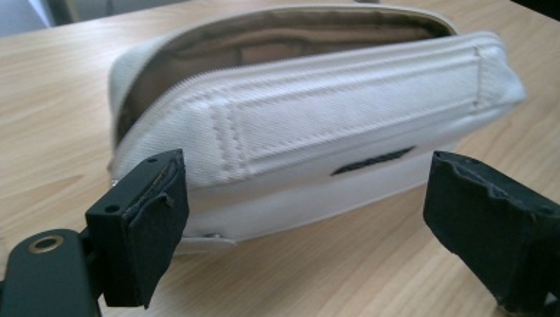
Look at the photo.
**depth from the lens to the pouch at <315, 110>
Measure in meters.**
It's roughly 0.118 m from the lens.

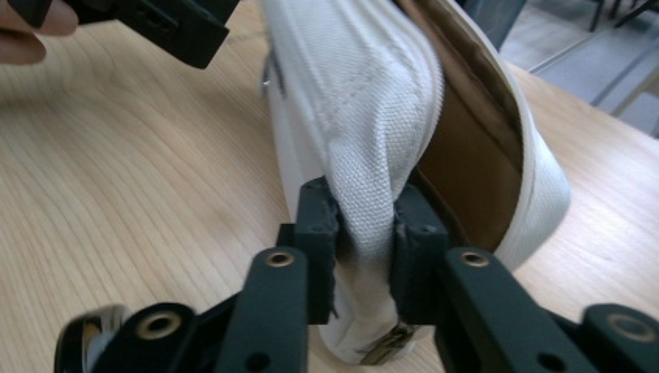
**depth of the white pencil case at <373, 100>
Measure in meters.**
It's roughly 0.090 m from the lens.

